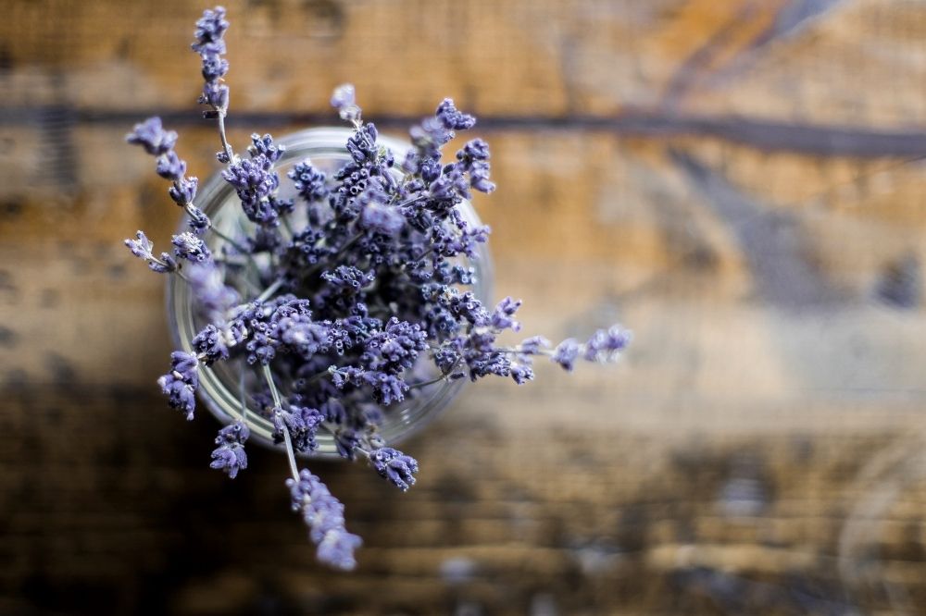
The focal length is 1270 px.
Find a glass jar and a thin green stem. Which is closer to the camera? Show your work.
Glass jar: at (231, 372), depth ≈ 35.0 cm
Thin green stem: at (285, 431), depth ≈ 30.2 cm
Comparison: 30.2 < 35.0
Answer: thin green stem
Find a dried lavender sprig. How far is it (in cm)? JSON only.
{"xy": [317, 504], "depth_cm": 28.5}
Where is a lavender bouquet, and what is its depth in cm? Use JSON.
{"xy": [338, 289], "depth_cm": 31.0}
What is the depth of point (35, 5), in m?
0.39
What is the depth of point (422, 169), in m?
0.30
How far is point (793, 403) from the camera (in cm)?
41.6
